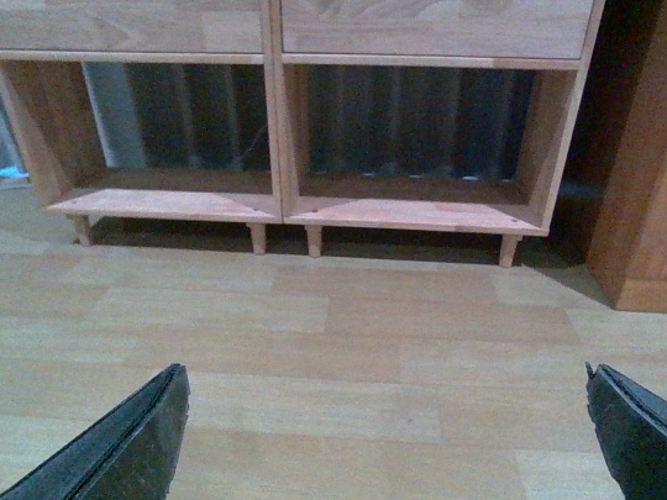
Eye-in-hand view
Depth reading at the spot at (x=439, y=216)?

1.18 m from the camera.

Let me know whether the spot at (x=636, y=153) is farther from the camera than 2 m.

No.

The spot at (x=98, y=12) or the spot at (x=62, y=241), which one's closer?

The spot at (x=98, y=12), I think.

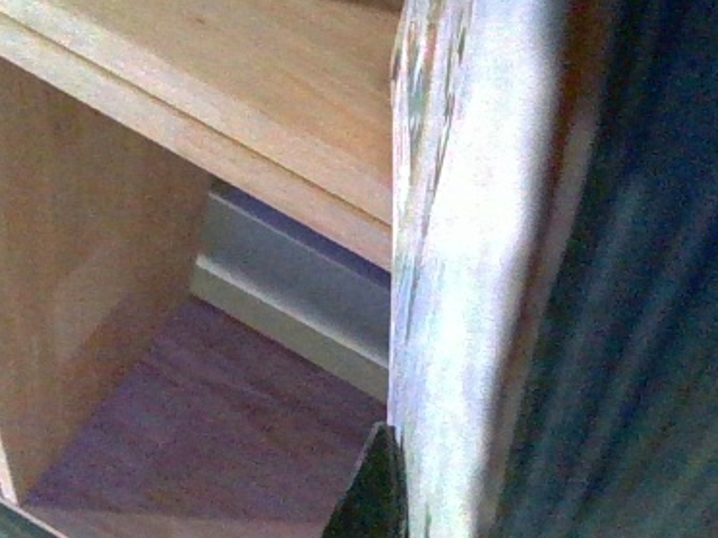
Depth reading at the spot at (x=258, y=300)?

0.89 m from the camera.

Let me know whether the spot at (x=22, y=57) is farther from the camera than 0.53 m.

No.

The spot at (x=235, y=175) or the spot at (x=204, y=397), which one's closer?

The spot at (x=235, y=175), I think.

